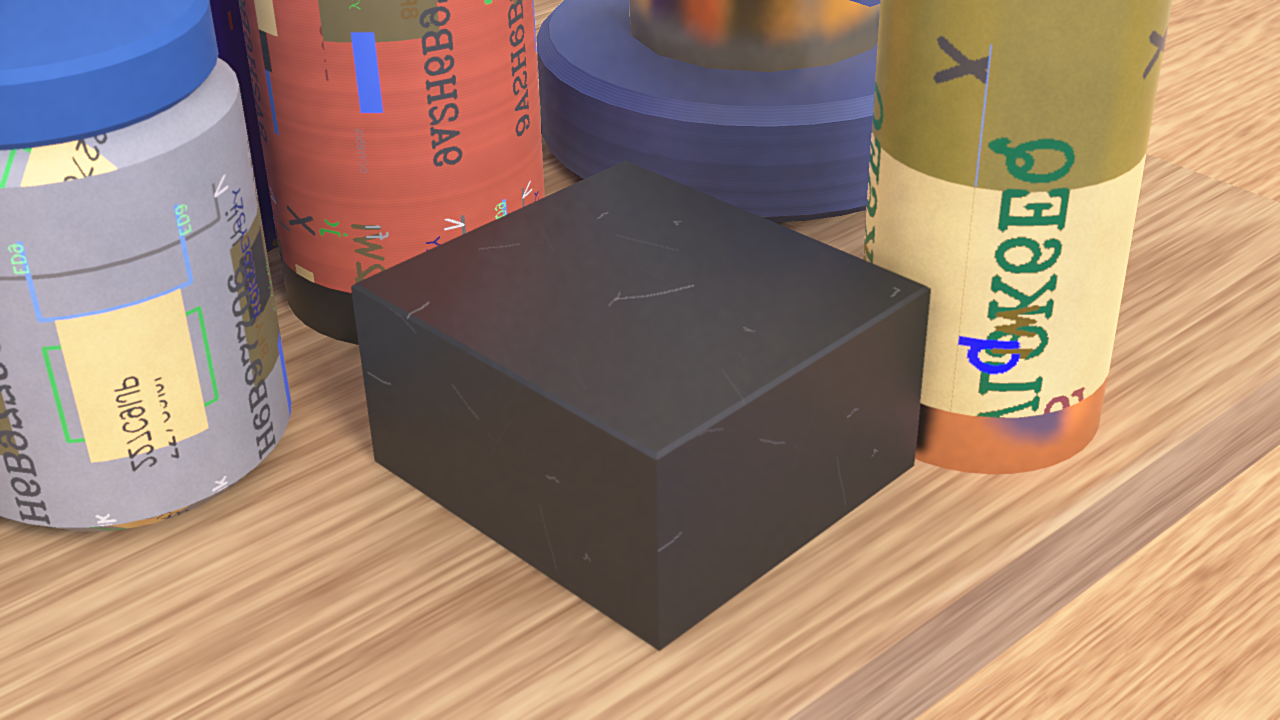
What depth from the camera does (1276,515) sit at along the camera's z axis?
1.408 metres

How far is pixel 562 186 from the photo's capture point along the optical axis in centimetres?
46.1

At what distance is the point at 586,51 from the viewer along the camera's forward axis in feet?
1.496

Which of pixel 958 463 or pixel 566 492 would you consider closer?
pixel 566 492

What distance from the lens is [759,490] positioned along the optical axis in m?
0.300

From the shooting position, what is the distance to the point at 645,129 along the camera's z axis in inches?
16.94

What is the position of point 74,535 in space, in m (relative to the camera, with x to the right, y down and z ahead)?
(-0.118, 0.037, 0.329)

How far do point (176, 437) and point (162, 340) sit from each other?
0.074 feet

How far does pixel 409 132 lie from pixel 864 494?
13.0 cm

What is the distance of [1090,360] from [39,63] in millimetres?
214

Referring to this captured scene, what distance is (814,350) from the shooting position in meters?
0.298

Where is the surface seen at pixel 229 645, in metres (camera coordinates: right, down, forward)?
(-0.078, 0.054, 0.300)

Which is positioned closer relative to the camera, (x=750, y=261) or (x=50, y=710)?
(x=50, y=710)

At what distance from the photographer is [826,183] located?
43.1 centimetres

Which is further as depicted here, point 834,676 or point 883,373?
point 883,373

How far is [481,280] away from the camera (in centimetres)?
32.3
